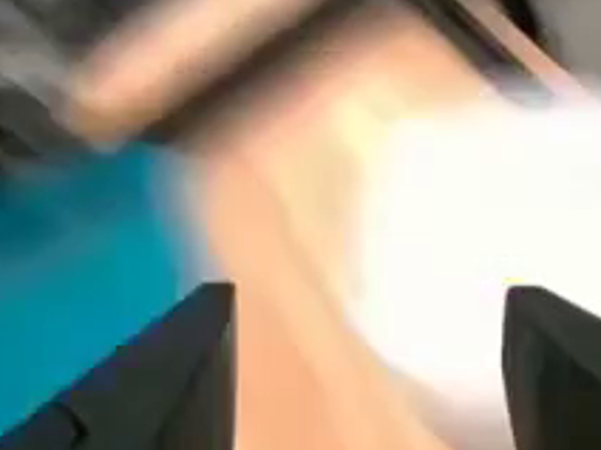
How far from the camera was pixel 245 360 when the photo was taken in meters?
0.572

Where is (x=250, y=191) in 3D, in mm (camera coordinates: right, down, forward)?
(-36, -25, 662)

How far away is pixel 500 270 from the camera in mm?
254

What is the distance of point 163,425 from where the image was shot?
0.070m

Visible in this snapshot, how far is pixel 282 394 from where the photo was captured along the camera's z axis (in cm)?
54.4

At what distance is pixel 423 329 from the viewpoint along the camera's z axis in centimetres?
25.5

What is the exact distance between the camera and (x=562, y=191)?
0.849ft

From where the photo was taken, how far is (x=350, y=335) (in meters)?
0.543

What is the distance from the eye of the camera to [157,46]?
0.840 meters

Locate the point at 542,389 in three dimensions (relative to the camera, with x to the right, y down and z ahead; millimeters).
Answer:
(24, 16, 94)

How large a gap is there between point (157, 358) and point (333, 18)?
644mm

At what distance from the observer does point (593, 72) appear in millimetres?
1732

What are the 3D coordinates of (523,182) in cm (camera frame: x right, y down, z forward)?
(6.4, -1.3, 26.7)
